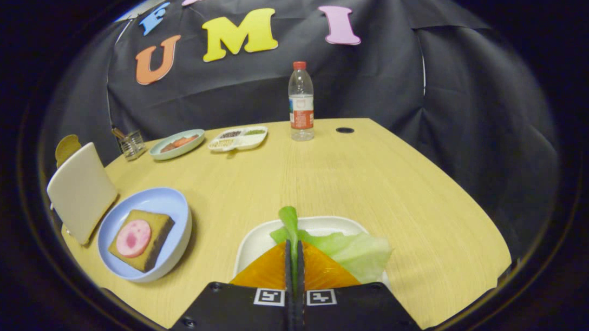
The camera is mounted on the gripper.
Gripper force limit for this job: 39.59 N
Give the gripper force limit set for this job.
39.59 N
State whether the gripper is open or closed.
The gripper looks closed, with its fingers together.
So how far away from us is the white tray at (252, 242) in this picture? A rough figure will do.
approx. 18 cm
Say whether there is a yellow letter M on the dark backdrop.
Yes, there is.
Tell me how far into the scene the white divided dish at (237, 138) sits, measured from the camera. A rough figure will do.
approx. 49 cm
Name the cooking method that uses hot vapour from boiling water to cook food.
Steaming
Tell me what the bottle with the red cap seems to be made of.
It seems to be made of clear plastic.
